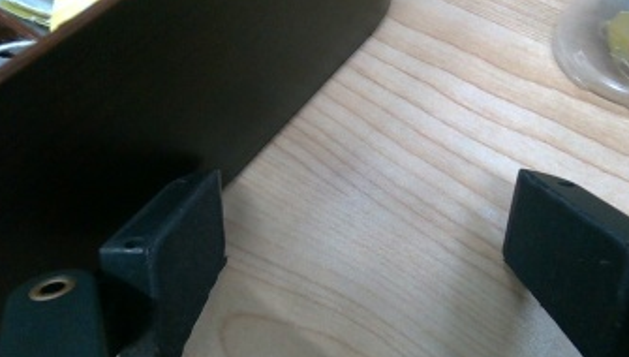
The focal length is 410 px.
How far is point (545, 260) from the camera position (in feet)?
0.25

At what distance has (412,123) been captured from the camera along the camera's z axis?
0.12 m

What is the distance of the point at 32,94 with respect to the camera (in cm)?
5.4

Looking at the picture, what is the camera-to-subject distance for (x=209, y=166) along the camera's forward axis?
9.9cm

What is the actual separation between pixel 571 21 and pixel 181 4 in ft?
0.44

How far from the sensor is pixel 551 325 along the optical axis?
0.09m

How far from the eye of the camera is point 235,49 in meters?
0.08

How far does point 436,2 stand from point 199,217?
0.12m

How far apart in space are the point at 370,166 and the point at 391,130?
14 millimetres

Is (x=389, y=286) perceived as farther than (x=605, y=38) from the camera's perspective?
No

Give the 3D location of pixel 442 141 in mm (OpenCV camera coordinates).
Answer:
(38, -11, 120)

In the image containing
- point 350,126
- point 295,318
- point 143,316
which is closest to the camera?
point 143,316

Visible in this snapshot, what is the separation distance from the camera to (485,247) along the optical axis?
10.4cm

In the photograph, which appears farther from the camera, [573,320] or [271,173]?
[271,173]

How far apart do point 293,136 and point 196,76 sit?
1.89 inches

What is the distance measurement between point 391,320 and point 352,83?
0.241 ft

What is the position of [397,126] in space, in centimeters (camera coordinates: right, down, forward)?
(2.5, -1.6, 12.3)

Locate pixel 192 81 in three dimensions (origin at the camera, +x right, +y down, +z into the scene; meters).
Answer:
(-0.023, -0.018, 0.078)

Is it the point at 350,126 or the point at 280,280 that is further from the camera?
the point at 350,126

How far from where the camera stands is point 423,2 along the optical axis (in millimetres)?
148

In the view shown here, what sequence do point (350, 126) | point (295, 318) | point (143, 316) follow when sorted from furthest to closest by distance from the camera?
1. point (350, 126)
2. point (295, 318)
3. point (143, 316)

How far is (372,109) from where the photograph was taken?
4.97 inches

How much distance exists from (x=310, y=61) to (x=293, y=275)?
0.06m
